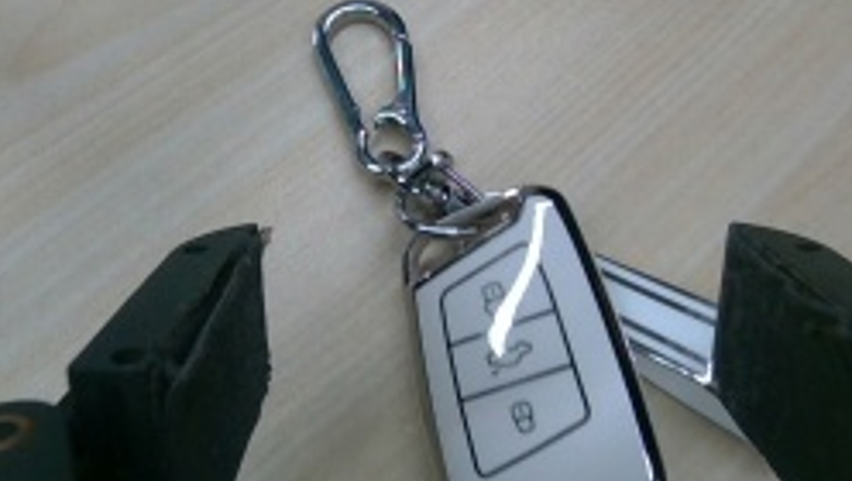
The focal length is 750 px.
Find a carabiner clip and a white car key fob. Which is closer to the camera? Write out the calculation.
Carabiner clip: at (355, 12), depth: about 17.5 cm
White car key fob: at (547, 444), depth: about 13.1 cm
Depths: 13.1 < 17.5
Closer to the camera: white car key fob
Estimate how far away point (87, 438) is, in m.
0.068
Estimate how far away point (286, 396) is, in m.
0.149
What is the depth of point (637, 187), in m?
0.171
